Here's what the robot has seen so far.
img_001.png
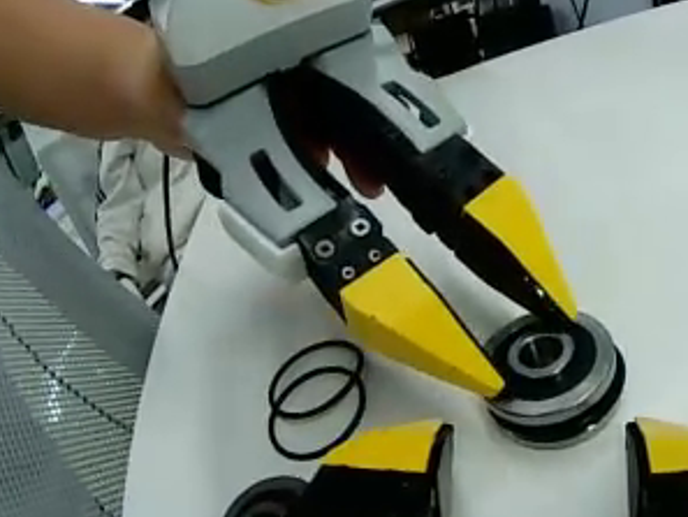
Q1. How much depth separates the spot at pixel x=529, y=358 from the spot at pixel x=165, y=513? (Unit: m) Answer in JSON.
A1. {"result_m": 0.038}

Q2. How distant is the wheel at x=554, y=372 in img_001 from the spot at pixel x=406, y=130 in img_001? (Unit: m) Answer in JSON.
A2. {"result_m": 0.088}

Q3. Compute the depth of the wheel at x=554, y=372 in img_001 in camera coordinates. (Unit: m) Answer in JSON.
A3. {"result_m": 0.122}

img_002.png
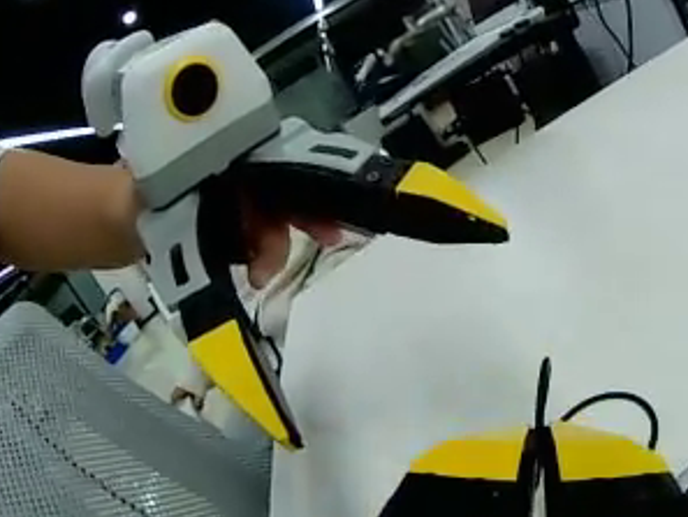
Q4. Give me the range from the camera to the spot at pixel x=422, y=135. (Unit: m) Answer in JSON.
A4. {"result_m": 3.531}

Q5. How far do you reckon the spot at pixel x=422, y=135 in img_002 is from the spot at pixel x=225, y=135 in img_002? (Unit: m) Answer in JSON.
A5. {"result_m": 3.479}

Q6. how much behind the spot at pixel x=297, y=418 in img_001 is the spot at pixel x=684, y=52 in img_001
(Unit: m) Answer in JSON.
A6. {"result_m": 0.145}

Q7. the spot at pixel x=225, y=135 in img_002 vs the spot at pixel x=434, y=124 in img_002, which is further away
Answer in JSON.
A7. {"result": "spot at pixel x=434, y=124 in img_002"}

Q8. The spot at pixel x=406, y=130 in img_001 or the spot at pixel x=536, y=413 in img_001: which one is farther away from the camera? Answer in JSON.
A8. {"result": "spot at pixel x=406, y=130 in img_001"}

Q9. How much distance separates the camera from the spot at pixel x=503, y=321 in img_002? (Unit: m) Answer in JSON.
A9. {"result_m": 0.253}

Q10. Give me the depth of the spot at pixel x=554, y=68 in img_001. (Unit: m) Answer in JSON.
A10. {"result_m": 0.413}

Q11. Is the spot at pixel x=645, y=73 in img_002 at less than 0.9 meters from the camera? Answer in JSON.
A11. {"result": true}

